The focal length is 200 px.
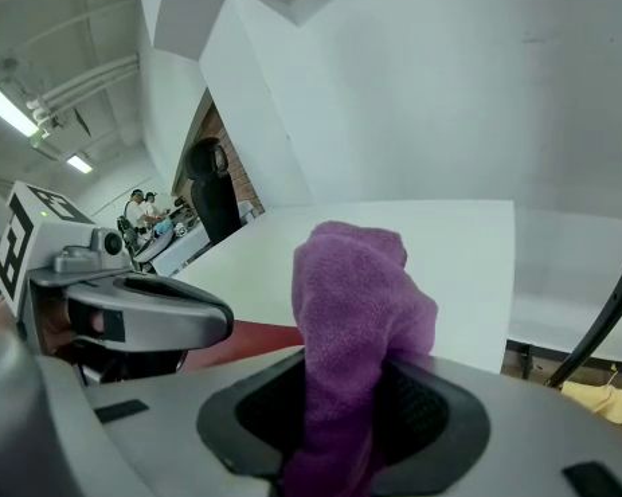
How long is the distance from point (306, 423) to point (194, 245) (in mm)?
1528

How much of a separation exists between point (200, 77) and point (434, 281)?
127.9cm

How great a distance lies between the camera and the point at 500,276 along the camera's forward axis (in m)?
0.157

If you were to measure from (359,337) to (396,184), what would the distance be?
487 mm

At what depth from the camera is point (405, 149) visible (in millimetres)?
422

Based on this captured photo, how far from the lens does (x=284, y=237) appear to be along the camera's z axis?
0.510 m

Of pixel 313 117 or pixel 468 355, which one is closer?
pixel 468 355

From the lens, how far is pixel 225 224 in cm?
88.6

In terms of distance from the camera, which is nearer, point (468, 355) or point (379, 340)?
point (379, 340)

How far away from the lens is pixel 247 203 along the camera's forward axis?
152.8cm

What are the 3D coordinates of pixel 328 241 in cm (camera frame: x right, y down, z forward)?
(0.8, -0.4, 9.9)

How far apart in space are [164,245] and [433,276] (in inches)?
65.27

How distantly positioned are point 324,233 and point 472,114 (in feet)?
1.627

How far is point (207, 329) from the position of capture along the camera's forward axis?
117mm

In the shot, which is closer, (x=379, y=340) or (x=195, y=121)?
(x=379, y=340)

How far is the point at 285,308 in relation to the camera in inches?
11.29

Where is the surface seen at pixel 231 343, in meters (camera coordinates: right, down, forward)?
(-0.078, 0.091, 0.185)

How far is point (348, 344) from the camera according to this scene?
7.4 cm

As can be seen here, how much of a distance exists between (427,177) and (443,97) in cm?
20.2

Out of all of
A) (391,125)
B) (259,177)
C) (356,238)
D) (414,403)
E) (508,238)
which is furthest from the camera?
(259,177)

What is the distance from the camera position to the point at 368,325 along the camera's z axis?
0.253ft

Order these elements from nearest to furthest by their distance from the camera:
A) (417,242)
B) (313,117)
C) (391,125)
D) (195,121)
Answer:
1. (417,242)
2. (391,125)
3. (313,117)
4. (195,121)

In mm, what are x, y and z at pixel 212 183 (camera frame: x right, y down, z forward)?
(-413, -265, 802)
